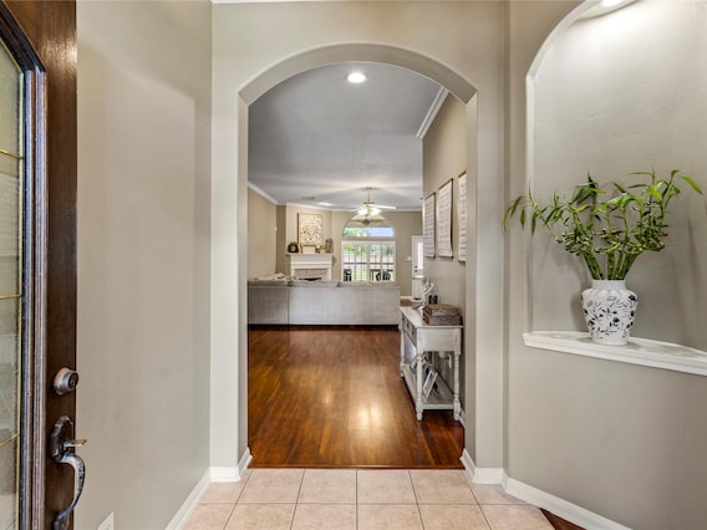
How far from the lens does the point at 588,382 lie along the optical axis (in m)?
1.79

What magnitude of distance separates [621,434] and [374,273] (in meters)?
9.82

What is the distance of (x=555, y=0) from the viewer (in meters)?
1.89

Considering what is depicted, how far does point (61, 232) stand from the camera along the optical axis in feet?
2.70

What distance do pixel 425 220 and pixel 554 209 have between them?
8.93 feet

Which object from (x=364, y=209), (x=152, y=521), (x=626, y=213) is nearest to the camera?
(x=152, y=521)

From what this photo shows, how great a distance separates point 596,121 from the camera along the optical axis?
199 cm

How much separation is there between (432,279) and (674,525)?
283 cm

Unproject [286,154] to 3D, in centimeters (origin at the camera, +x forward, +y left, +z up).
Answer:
(560, 101, 168)

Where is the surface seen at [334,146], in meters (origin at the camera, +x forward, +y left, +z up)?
(5.15, 0.27, 1.67)

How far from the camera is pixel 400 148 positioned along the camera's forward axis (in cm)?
520

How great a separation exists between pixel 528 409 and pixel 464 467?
611mm

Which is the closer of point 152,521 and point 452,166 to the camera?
point 152,521

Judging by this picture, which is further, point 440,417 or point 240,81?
point 440,417

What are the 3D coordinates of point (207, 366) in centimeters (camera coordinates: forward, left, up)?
(215, 85, -59)

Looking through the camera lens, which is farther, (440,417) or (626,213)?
(440,417)

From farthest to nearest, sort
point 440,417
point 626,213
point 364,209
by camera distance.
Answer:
point 364,209 > point 440,417 > point 626,213

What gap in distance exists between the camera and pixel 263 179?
741 centimetres

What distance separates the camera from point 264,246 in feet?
30.5

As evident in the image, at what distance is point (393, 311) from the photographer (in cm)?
673

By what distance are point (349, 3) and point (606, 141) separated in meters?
1.67

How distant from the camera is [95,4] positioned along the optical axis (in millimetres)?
1221

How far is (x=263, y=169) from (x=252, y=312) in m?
2.62
